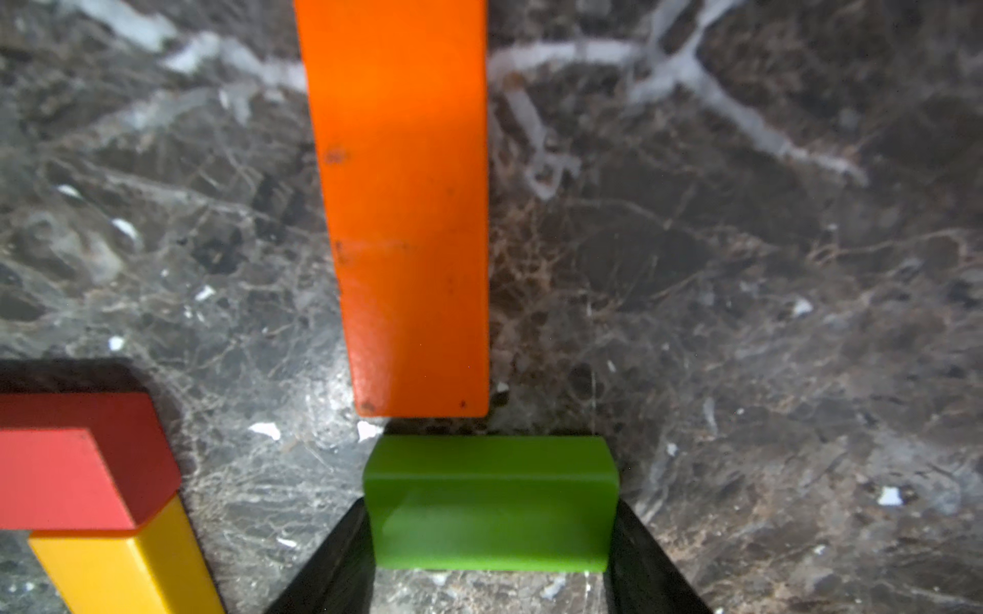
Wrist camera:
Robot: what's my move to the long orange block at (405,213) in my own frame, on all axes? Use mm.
I'd say 15 millimetres to the left, 75 millimetres up and 0 millimetres forward.
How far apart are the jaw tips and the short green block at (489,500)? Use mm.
About 16 millimetres straight-line.
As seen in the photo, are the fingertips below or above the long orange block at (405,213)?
In the photo, the fingertips are below the long orange block at (405,213).
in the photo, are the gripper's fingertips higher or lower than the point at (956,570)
In the photo, the gripper's fingertips appear higher than the point at (956,570).
